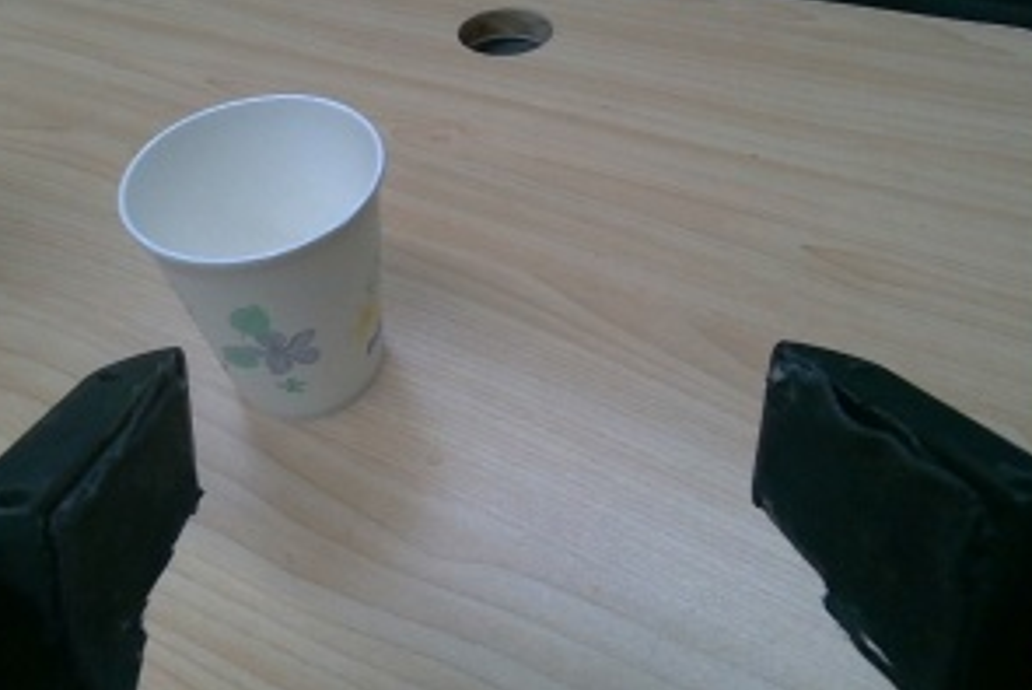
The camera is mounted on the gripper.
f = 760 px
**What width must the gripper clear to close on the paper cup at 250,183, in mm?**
Approximately 59 mm.

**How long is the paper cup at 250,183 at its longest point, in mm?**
93 mm or so.

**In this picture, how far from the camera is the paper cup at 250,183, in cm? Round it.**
24 cm from the camera.

